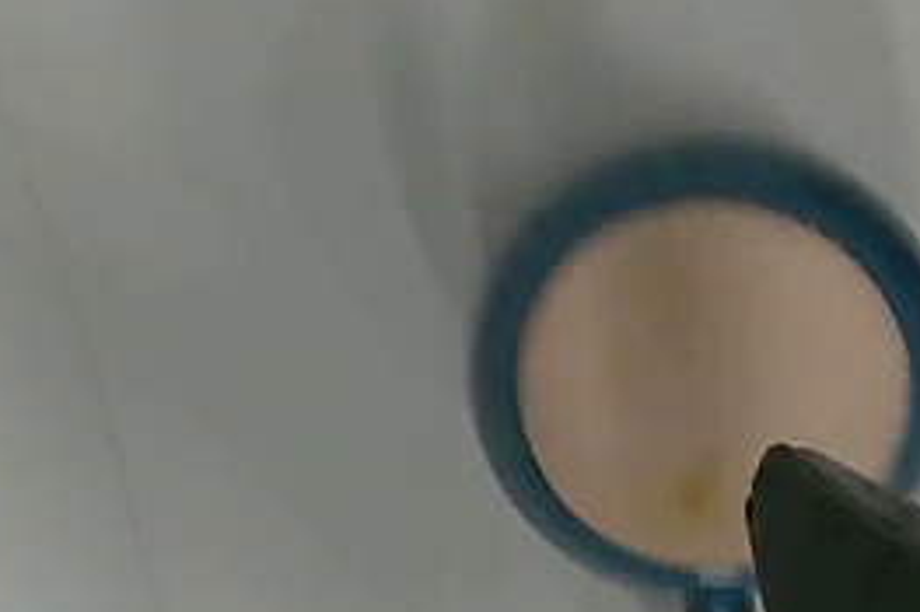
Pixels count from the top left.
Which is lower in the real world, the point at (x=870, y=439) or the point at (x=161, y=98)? The point at (x=161, y=98).
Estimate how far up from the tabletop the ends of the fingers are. 147mm.
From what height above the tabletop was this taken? 290mm.
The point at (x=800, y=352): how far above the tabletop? 64mm.
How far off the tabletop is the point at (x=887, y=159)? 0mm.
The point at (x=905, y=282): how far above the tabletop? 54mm.
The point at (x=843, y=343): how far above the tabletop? 63mm.
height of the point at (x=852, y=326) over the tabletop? 63mm.
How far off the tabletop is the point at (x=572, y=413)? 63mm.
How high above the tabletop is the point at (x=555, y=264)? 59mm.
